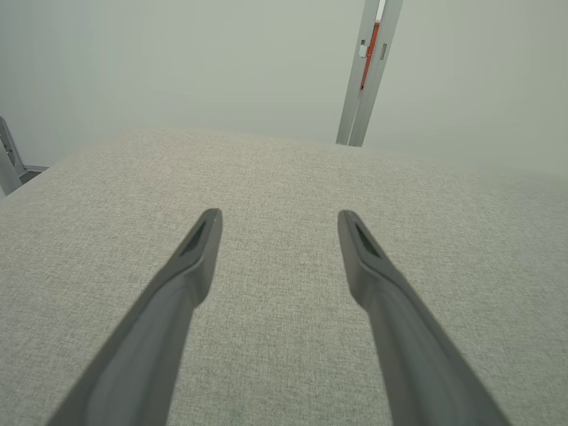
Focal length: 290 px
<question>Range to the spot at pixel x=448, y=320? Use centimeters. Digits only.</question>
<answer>21.7</answer>
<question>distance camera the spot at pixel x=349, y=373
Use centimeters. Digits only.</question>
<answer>18.4</answer>
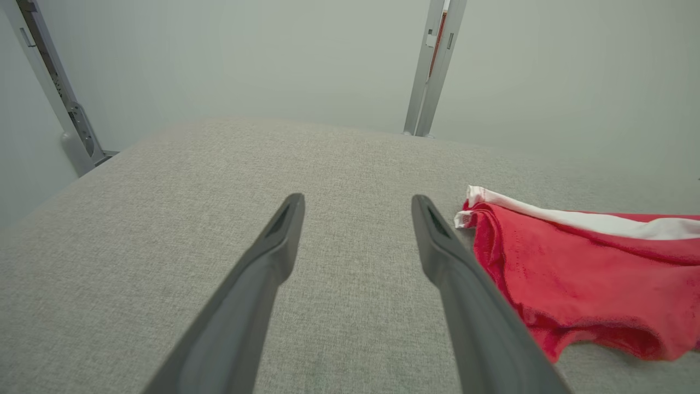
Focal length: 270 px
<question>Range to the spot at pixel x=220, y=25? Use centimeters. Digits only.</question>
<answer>64.3</answer>
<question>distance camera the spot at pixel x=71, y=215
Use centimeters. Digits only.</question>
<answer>23.7</answer>
